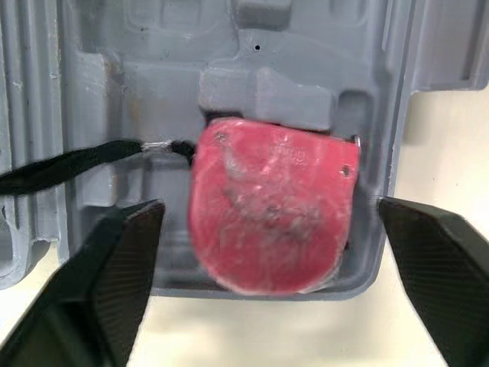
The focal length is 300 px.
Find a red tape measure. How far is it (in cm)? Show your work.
Location: (271, 202)
Edges: (257, 294), (280, 126)
Span in pixels = sqrt((280 - 257)^2 + (294 - 126)^2) = 170 px
Actual span: about 5.6 cm
Depth = focal length * actual span / span in pixels = 300 * 5.6 / 170 = 9.9 cm
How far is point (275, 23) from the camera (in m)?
0.106
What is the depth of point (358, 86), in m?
0.111
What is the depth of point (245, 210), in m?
0.095
